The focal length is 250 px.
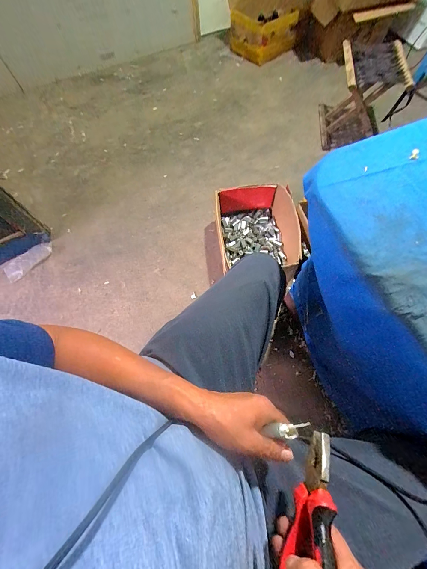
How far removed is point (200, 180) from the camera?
128.2cm

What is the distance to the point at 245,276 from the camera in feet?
1.644

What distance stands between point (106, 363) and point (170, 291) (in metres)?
0.724

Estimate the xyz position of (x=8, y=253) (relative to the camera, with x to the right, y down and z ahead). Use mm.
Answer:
(-885, -136, 1088)

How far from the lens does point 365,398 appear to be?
1.728 ft

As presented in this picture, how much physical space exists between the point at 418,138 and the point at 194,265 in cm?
79.6

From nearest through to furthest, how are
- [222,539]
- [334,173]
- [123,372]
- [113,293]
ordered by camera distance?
[222,539] < [123,372] < [334,173] < [113,293]

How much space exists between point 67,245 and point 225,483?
116.2cm

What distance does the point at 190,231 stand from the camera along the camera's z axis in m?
1.150

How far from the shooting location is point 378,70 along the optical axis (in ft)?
3.713

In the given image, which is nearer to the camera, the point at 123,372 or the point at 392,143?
the point at 123,372

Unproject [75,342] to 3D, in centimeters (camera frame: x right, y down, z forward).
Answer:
(-18.5, 7.7, 33.8)

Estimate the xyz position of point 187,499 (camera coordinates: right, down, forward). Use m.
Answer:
(-0.025, 0.207, 0.243)

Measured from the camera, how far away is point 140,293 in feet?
3.453

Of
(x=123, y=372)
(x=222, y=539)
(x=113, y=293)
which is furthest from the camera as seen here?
(x=113, y=293)

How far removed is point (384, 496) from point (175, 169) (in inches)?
55.04

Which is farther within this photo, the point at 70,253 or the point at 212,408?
the point at 70,253

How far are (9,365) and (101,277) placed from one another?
0.910 metres

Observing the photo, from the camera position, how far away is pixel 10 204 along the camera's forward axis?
3.111 feet

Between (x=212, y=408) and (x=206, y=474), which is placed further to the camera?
(x=212, y=408)

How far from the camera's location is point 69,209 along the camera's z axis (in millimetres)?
1222

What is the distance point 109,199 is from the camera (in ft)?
4.073

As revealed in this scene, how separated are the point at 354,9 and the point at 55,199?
6.113 feet
